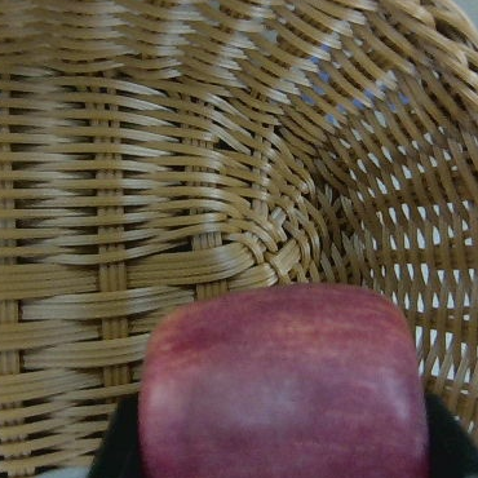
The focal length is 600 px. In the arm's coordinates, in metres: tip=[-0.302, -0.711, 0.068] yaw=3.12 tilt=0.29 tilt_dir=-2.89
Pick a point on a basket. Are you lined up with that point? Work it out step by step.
Basket: at (105, 113)
Going straight down, the gripper lands at: (278, 427)
Offset right in the picture ~ -0.040 m
Offset up in the picture ~ 0.090 m
Picture right, in the arm's axes = (cos(yaw), sin(yaw)) = (cos(3.12), sin(3.12)) = (-1.000, 0.022)
Picture up, in the arm's axes = (-sin(yaw), cos(yaw)) = (-0.022, -1.000)
Move = offset right * picture right + offset up * picture up = -0.040 * (-1.000, 0.022) + 0.090 * (-0.022, -1.000) = (0.038, -0.091) m
Target = tip + move = (-0.302, -0.711) + (0.038, -0.091) = (-0.264, -0.802) m
Distance to move = sqrt(0.038**2 + (-0.091)**2) = 0.099 m
Lined up (within 0.02 m)? 0.099 >= 0.02, so no
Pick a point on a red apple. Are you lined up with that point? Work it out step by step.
Red apple: at (283, 401)
Going straight down, the gripper lands at: (278, 427)
Offset right in the picture ~ -0.009 m
Offset up in the picture ~ 0.018 m
Picture right, in the arm's axes = (cos(yaw), sin(yaw)) = (cos(3.12), sin(3.12)) = (-1.000, 0.022)
Picture up, in the arm's axes = (-sin(yaw), cos(yaw)) = (-0.022, -1.000)
Move = offset right * picture right + offset up * picture up = -0.009 * (-1.000, 0.022) + 0.018 * (-0.022, -1.000) = (0.009, -0.018) m
Target = tip + move = (-0.302, -0.711) + (0.009, -0.018) = (-0.293, -0.729) m
Distance to move = sqrt(0.009**2 + (-0.018)**2) = 0.02012 m
Lined up (within 0.02 m)? 0.02012 >= 0.02, so no
